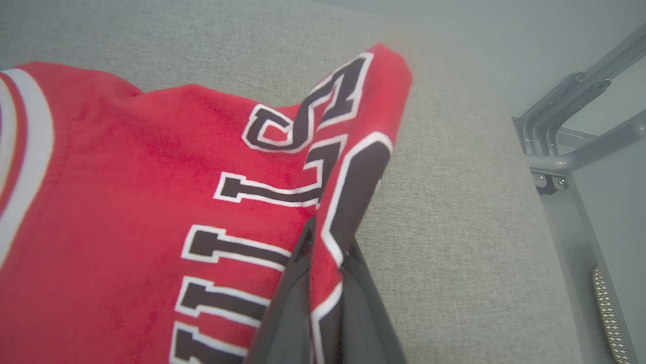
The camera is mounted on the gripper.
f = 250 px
<question>Does pixel 103,41 sit beyond the 100 mm mark from the camera?</question>
<answer>Yes</answer>
<question>Is it more than 100 mm from the camera to pixel 97,40?</question>
<answer>Yes</answer>
<question>In this image, is pixel 104,33 over 300 mm away from the camera?</question>
<answer>No</answer>
<question>What depth does the camera see pixel 86,43 at?</question>
<answer>Roughly 173 mm</answer>
<question>Under 400 mm from the camera, pixel 106,40?</question>
<answer>Yes</answer>
